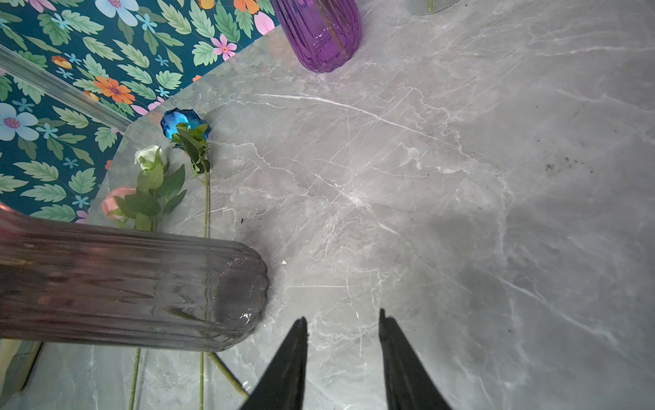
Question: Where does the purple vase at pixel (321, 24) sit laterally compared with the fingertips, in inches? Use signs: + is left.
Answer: +0.9

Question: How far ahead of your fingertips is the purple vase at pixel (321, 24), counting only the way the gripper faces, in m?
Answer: 0.307

